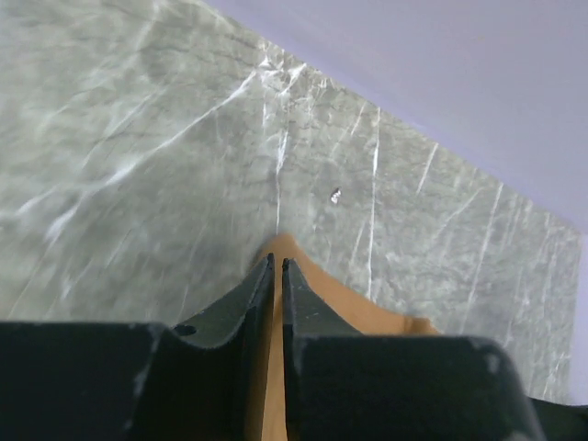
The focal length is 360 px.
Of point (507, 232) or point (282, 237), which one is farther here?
point (507, 232)

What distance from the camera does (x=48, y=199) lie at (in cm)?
17.9

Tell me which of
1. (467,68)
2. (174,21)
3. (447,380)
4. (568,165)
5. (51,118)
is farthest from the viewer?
(568,165)

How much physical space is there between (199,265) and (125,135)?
0.286ft

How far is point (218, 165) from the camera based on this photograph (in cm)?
23.2

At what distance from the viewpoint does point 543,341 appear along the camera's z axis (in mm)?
549

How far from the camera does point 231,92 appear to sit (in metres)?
0.236

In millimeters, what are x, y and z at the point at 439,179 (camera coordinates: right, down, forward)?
(155, -46, 377)

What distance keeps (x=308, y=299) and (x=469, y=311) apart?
38.7cm

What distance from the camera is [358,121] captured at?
0.306 metres

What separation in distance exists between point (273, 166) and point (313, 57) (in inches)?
3.59

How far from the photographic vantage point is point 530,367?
1.710ft

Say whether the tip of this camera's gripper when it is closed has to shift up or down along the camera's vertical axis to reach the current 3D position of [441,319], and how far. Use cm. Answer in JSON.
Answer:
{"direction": "down", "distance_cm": 8.6}

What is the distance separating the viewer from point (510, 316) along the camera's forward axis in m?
0.481

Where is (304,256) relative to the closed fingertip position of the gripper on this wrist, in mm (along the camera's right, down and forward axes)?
(15, 8, 124)

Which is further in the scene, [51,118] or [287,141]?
[287,141]

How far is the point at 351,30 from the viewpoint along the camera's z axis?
23.6 centimetres

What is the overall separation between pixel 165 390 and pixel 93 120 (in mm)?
195

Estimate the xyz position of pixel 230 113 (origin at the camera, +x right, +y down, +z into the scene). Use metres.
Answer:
(-0.041, -0.072, 0.236)

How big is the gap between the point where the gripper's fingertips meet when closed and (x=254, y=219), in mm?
103

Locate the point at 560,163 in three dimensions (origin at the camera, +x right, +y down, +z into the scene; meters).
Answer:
(0.285, -0.063, 0.377)

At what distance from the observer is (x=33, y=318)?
0.176 metres

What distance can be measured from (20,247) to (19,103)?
70 mm

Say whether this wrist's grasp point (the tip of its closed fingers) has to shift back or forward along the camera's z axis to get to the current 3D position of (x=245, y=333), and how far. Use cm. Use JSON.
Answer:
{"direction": "back", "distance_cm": 7.5}

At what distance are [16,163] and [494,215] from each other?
1.569 ft

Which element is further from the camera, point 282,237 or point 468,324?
point 468,324

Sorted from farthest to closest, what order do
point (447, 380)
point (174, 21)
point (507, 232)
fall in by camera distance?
point (507, 232), point (174, 21), point (447, 380)
